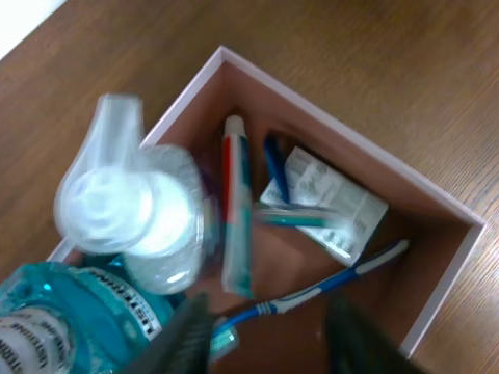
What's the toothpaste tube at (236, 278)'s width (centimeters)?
Close to 2.0 cm.
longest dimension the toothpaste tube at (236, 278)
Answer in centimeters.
It measures roughly 14.2 cm.
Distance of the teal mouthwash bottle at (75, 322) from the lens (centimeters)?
I'd estimate 14.0 cm.
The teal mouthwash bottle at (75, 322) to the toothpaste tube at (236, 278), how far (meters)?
Around 0.111 m, point to point.
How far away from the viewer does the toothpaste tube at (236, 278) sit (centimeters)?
23.4 cm, roughly.
